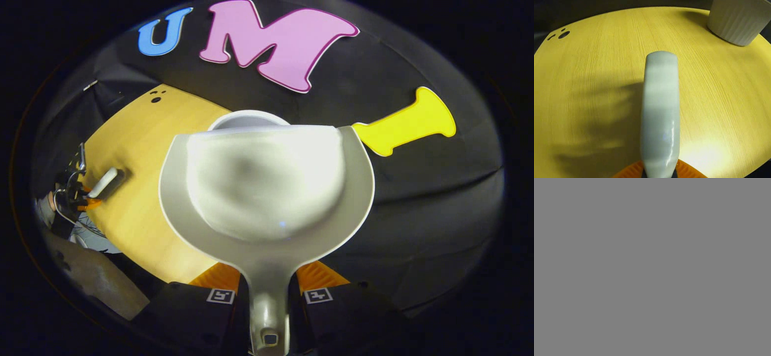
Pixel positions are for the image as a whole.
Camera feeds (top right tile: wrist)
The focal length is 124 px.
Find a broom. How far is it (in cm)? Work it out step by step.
Pixel: (660, 116)
Edge pixels: (640, 145), (679, 145)
Size in pixels = 679 - 640 = 39 px
Physical size ~ 3.1 cm
Depth = focal length * physical size / size in pixels = 124 * 3.1 / 39 = 9.9 cm
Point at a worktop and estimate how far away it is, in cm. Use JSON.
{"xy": [596, 89], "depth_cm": 17.6}
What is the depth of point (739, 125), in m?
0.168
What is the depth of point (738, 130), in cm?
16.5
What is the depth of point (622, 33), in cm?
22.6
